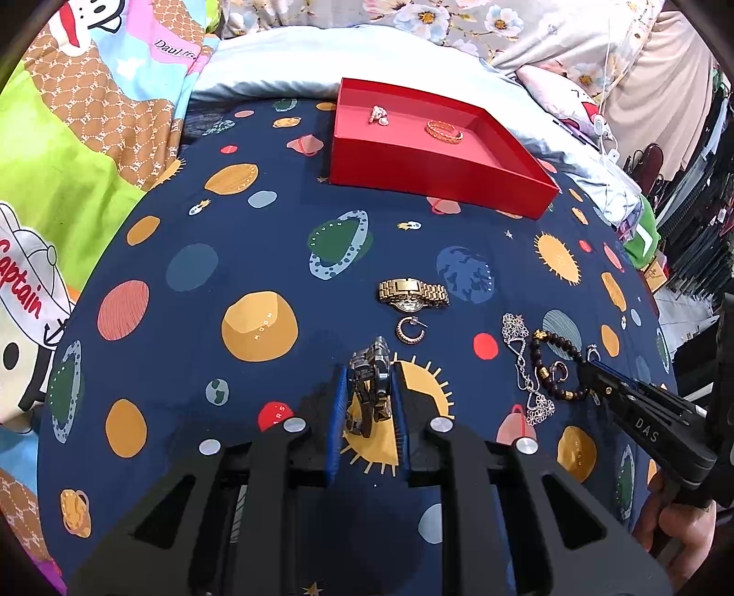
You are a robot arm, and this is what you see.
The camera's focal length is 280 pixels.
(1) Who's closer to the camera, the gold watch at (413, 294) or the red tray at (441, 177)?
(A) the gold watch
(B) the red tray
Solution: A
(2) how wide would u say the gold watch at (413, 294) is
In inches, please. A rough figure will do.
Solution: 1 in.
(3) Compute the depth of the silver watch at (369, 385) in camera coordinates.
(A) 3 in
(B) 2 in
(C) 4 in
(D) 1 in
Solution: C
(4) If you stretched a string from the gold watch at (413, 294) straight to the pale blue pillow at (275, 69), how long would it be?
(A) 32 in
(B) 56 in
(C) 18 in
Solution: C
